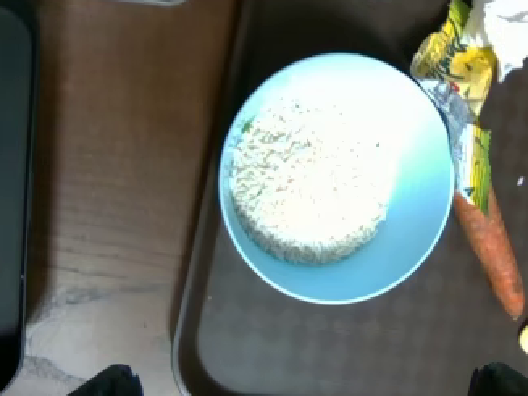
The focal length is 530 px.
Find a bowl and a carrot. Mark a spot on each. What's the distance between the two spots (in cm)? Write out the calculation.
Bowl: at (351, 76), depth ≈ 25.9 cm
Carrot: at (483, 223), depth ≈ 30.3 cm
Gap in the image plane ≈ 10.9 cm
Depth gap = 30.3 − 25.9 = 4.4 cm
Distance = √(gap in the image plane² + depth gap²) = √(10.9² + 4.4²) = 11.8 cm
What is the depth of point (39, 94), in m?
0.25
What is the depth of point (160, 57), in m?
0.27
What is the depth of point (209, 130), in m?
0.28
